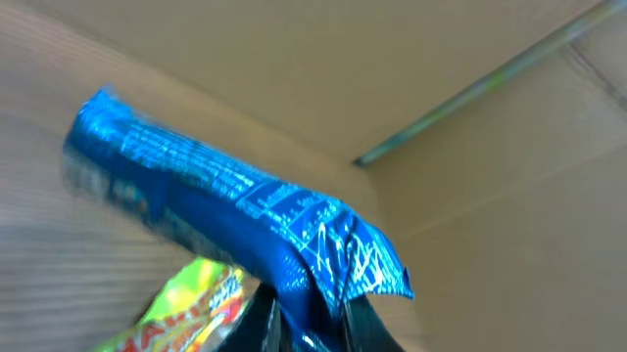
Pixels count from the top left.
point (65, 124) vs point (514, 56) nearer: Point (65, 124).
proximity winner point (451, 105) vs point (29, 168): Point (29, 168).
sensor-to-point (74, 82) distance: 33.5 cm.
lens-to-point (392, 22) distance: 45.9 cm.
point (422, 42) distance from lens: 49.8 cm.
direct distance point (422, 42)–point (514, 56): 19.1 cm.
